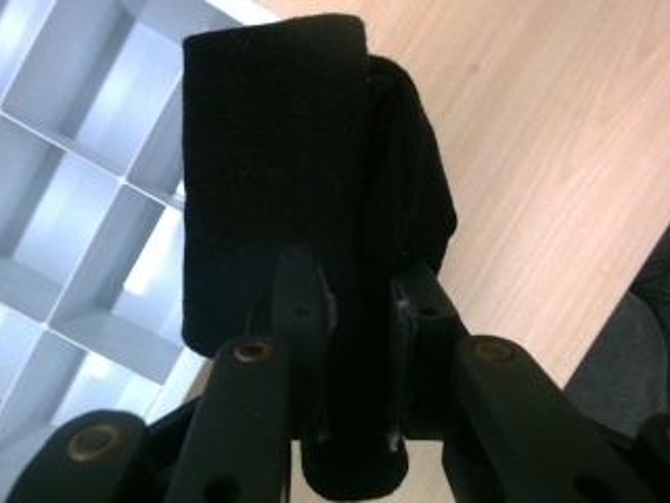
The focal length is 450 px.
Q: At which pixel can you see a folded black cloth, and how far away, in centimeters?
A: (277,158), 9.6 cm
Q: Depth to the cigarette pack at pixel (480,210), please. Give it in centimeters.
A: I can't see the cigarette pack here.
